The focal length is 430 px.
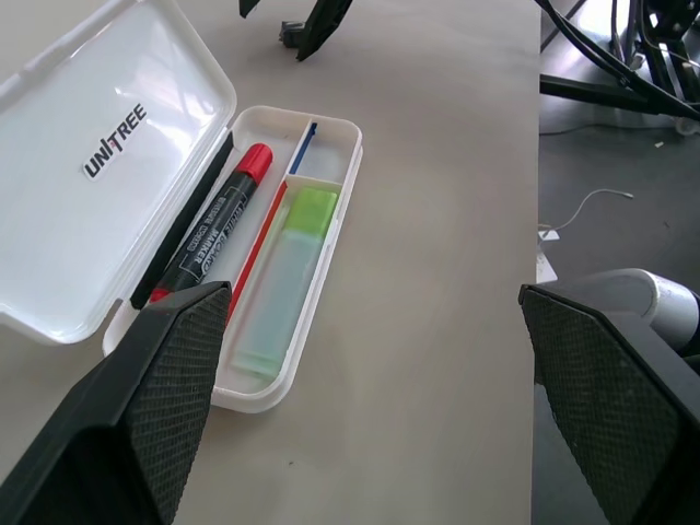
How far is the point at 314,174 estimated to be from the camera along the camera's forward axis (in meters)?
0.28

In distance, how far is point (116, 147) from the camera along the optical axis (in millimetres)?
197

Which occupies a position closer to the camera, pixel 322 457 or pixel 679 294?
pixel 322 457

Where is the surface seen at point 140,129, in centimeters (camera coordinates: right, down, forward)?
(-10.3, -6.6, 21.0)

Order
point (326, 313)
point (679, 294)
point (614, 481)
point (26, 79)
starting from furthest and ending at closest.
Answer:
point (679, 294)
point (326, 313)
point (26, 79)
point (614, 481)

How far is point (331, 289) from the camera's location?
0.763 feet

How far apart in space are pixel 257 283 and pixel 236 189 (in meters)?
0.06

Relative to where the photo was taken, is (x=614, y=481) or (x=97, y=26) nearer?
(x=614, y=481)

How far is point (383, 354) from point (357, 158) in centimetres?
12.8

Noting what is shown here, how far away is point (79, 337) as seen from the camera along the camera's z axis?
17.4 cm

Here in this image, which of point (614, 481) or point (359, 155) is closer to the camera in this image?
point (614, 481)

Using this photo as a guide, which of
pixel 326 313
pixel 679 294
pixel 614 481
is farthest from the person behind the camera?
pixel 679 294

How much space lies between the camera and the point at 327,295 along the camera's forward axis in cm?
23.0

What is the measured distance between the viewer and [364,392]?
0.656 ft

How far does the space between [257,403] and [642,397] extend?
0.517 ft

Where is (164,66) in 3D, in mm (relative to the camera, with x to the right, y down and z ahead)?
(-97, -104, 224)

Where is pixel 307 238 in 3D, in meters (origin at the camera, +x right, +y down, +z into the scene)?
(-0.024, -0.014, 0.245)

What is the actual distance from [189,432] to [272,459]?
0.396 ft

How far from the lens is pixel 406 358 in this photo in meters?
0.21

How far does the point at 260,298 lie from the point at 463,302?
107 millimetres

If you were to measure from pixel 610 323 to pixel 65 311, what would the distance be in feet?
0.62

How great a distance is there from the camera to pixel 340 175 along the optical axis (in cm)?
27.7

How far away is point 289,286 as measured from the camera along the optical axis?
0.23 m
